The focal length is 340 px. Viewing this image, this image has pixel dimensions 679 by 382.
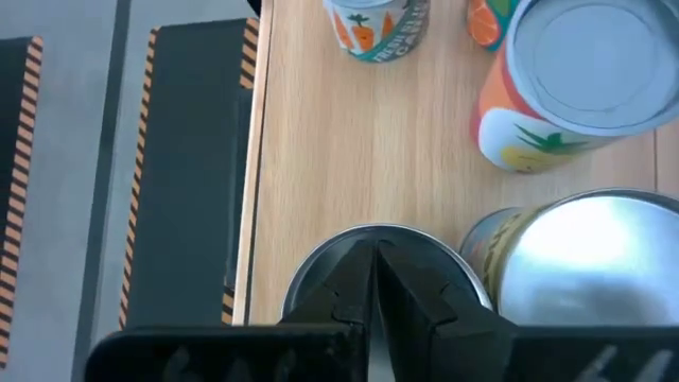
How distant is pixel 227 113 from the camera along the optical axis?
1236mm

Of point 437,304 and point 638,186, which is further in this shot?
point 638,186

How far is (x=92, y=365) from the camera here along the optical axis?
0.036 meters

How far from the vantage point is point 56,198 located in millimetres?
1384

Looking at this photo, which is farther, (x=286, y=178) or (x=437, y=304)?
(x=286, y=178)

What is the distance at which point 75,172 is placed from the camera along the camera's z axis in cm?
137.8

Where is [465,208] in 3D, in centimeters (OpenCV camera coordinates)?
(7.0, 0.8, 19.7)

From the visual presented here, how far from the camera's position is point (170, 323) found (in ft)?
3.991

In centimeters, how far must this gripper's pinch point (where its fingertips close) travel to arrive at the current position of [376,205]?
9.9

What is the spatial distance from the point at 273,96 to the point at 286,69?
0.020 metres

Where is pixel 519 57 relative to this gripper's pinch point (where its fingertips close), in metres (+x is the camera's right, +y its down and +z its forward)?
(0.053, -0.068, 0.012)

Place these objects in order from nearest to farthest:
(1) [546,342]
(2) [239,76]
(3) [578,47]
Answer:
(1) [546,342]
(3) [578,47]
(2) [239,76]

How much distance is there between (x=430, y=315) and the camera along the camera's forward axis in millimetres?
61

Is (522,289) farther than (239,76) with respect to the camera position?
No

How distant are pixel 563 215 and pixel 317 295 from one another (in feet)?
0.259

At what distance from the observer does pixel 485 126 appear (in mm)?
170

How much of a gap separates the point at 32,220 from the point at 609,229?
1877 mm

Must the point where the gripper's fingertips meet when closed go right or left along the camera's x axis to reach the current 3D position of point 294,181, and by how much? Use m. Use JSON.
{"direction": "left", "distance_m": 0.041}

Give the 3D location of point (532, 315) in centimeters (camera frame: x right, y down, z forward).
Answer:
(5.5, 3.5, 9.9)

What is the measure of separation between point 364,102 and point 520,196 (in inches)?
4.21

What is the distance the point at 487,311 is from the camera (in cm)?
6.2

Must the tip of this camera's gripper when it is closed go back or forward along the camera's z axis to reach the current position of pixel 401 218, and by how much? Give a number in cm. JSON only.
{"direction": "forward", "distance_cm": 9.4}

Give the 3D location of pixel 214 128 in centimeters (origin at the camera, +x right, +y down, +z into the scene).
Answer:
(-46.3, -23.7, 124.1)

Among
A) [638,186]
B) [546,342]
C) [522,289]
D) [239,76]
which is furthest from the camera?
[239,76]

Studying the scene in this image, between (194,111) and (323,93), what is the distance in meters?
1.199

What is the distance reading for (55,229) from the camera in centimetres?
137.1

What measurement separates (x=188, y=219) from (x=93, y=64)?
2.663 ft
